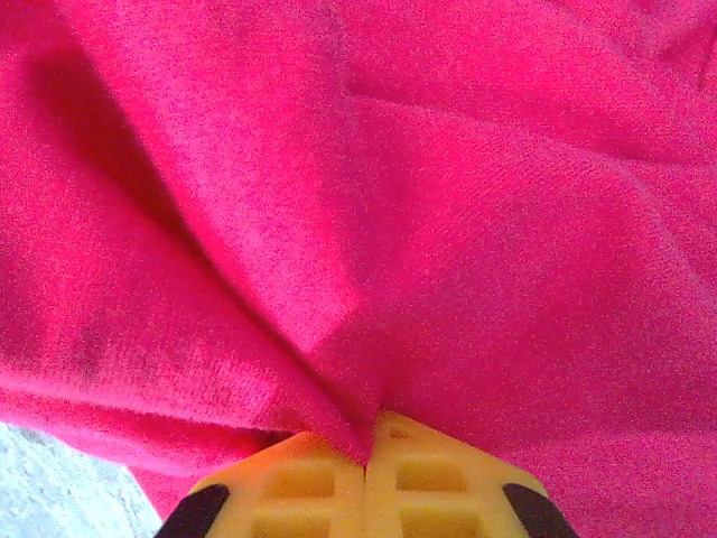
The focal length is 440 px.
What's the length of the vector from the spot at pixel <324, 478> to the spot at pixel <524, 482> (cm)? Number only.
=> 3.1
Could you estimate how far the spot at pixel <324, 478> is from the camera (cm)? Number only.
=> 7.1
I'm trying to figure out if the spot at pixel <327, 426> or the spot at pixel <29, 484> is closer to the camera. Which?
=> spot at pixel <327, 426>
What depth does the camera see the spot at pixel <524, 482> at (cm)? Number only.
=> 6.3
Distance of the spot at pixel <227, 499> from the lens (cm)? Number only.
=> 6.1
Quick one: depth of the spot at pixel <389, 481> (cm)? Number only.
=> 6.5
